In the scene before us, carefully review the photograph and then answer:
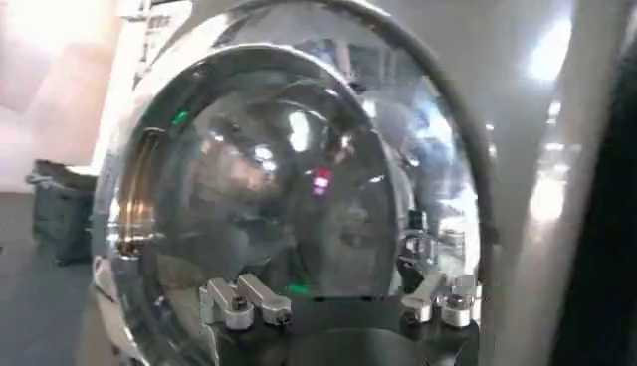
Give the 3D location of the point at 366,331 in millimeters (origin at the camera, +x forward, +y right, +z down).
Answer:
(130, 18, 56)

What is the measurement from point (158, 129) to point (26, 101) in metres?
1.276

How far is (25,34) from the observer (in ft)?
4.064

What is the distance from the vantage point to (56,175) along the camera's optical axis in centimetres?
150.9

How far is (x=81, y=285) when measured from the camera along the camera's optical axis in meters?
1.352

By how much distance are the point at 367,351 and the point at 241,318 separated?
5.3 centimetres

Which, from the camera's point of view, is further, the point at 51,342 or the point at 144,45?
the point at 51,342

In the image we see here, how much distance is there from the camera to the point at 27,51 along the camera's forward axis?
1261 millimetres

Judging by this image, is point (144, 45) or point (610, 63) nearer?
point (610, 63)

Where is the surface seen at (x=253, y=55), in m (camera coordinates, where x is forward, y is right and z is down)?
(0.421, -0.089, -0.172)

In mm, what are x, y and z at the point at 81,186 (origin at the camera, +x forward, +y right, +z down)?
(1496, -1107, -13)

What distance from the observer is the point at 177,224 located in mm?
514

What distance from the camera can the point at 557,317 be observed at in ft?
0.988

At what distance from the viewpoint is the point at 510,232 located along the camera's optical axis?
31.3 cm

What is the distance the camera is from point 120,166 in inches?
19.14

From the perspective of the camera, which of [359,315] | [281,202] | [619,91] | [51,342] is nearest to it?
[359,315]

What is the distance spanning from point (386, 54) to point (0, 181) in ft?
10.585

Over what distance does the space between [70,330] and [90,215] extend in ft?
2.119

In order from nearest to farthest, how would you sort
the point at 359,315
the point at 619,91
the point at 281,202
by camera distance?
the point at 359,315
the point at 619,91
the point at 281,202

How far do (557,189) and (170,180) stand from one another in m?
0.506

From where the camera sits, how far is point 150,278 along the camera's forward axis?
0.505 meters

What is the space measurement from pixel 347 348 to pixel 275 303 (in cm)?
3.9

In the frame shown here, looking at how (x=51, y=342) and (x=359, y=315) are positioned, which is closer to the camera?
(x=359, y=315)
